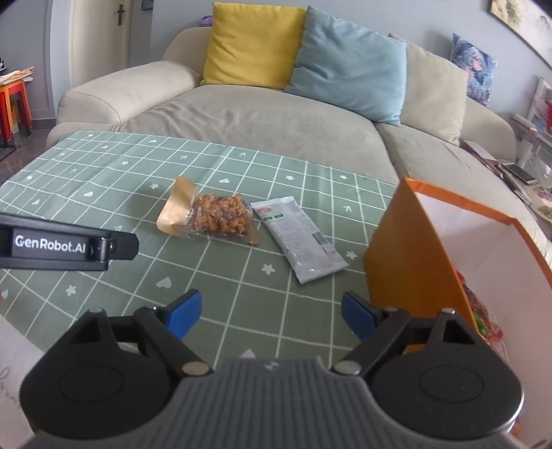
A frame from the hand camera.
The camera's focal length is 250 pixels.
Along the viewing direction, how far away is the spot at 451,127?
Somewhere near 852 mm.
At what distance from the camera does the spot at 192,171 appear?
It's roughly 391 mm from the lens.
In this image, which is closer: the spot at 313,244 or the spot at 218,299?
The spot at 218,299.
depth of the spot at 417,45 relative to the spot at 323,344, how much more
By about 699 mm.
